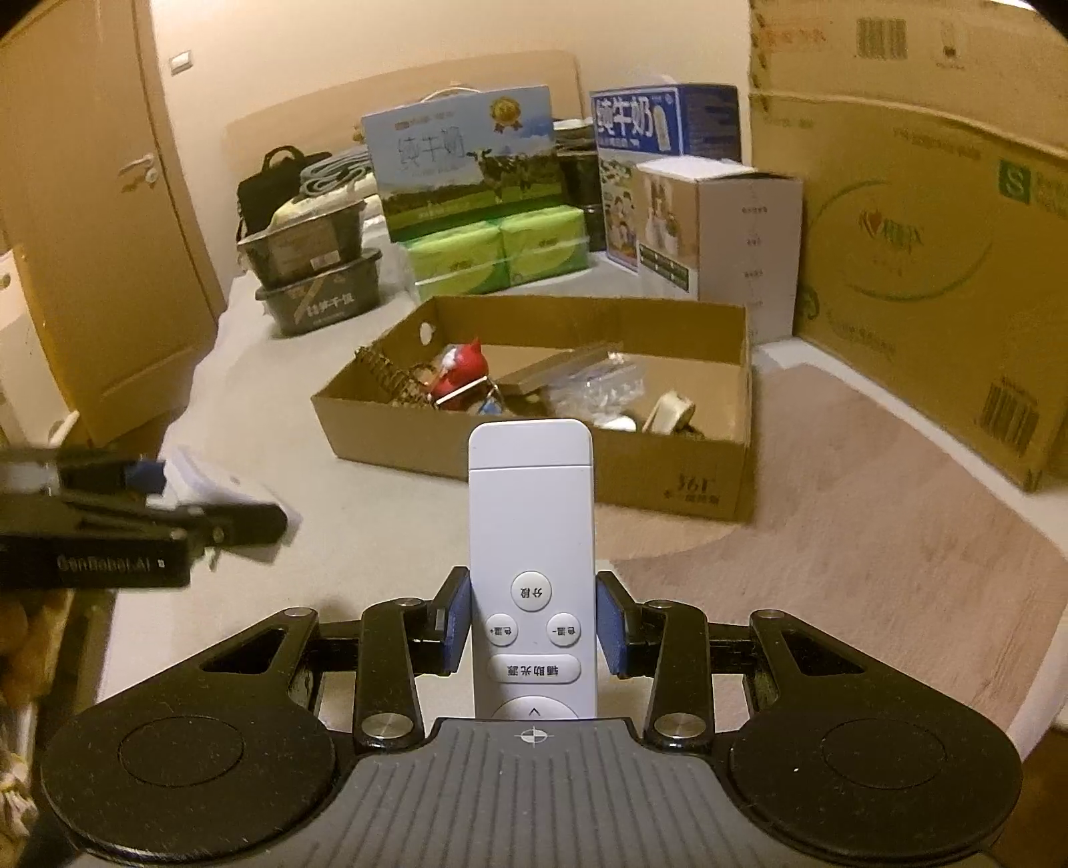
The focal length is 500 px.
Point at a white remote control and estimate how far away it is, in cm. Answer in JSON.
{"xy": [530, 534], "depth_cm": 13.5}
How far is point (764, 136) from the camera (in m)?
0.405
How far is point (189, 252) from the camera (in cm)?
138.6
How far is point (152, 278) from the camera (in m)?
1.359
